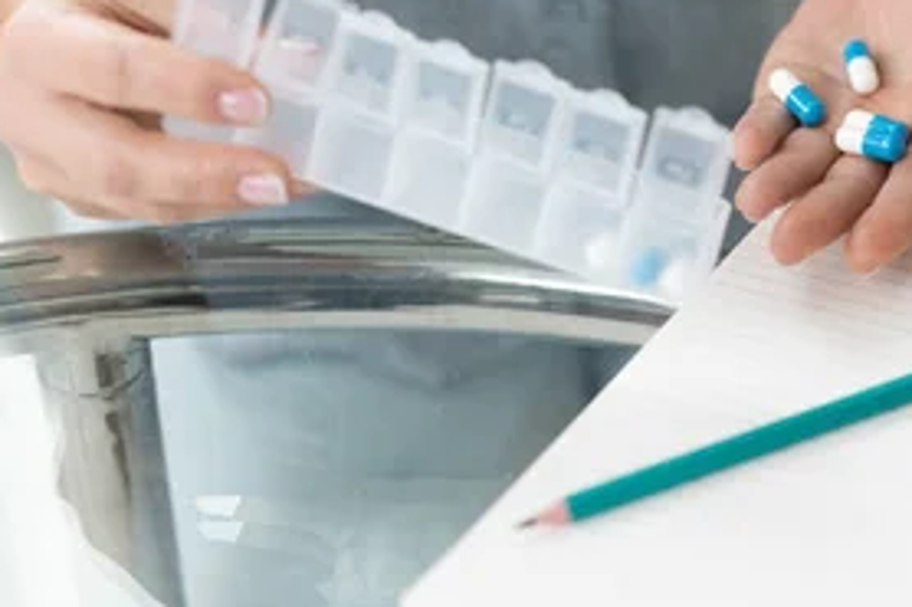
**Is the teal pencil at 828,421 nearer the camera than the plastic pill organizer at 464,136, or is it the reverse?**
The nearer to the camera, of the teal pencil at 828,421 and the plastic pill organizer at 464,136, is the teal pencil.

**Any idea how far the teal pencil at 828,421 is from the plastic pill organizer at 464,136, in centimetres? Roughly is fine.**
Going straight from the teal pencil at 828,421 to the plastic pill organizer at 464,136 covers 20cm.

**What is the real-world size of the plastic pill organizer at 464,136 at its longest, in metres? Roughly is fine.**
The longest visible dimension of the plastic pill organizer at 464,136 is 0.18m.

